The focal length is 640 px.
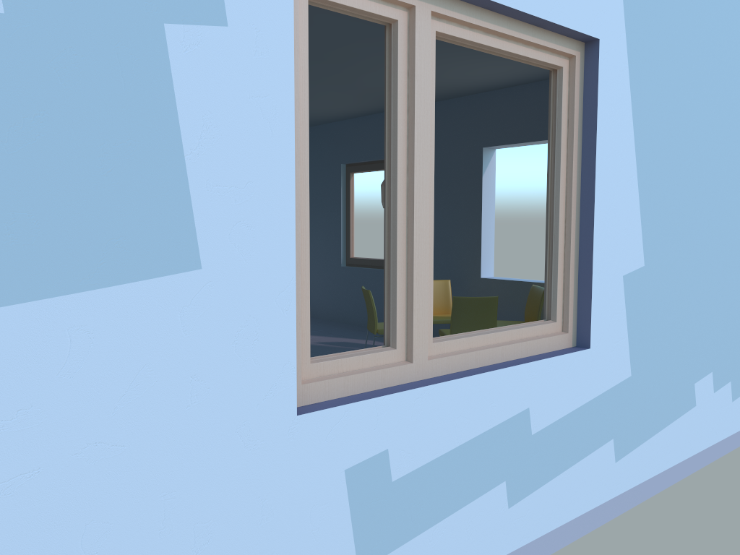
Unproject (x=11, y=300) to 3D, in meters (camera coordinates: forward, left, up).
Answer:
(1.27, 0.71, -0.05)

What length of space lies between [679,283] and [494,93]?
339 centimetres

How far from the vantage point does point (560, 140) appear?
2.62m

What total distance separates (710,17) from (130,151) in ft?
10.1

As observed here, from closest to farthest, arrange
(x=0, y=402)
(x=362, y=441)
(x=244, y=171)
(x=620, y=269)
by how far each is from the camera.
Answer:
(x=0, y=402), (x=244, y=171), (x=362, y=441), (x=620, y=269)

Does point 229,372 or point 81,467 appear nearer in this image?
point 81,467

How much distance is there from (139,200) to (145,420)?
19.6 inches

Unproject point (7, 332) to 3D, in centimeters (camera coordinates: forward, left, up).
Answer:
(127, 72, -11)

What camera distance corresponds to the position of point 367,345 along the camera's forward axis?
6541 mm

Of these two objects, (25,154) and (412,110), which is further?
(412,110)

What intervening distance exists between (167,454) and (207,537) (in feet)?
0.83

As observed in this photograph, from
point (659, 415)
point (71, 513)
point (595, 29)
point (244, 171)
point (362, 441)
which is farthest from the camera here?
point (659, 415)

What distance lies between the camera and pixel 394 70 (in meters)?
2.02

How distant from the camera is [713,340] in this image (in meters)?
3.51

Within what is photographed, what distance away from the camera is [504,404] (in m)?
2.33

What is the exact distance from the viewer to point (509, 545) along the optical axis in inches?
94.5

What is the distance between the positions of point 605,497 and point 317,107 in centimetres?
524

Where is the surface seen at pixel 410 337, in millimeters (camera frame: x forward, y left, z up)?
(2104, -134, -196)

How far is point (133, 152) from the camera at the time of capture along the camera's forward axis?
1405mm

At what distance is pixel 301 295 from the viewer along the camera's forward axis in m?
1.83

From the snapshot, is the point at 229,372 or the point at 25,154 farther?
the point at 229,372

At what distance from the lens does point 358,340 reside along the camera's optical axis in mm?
6825

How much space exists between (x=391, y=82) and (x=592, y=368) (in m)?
1.50
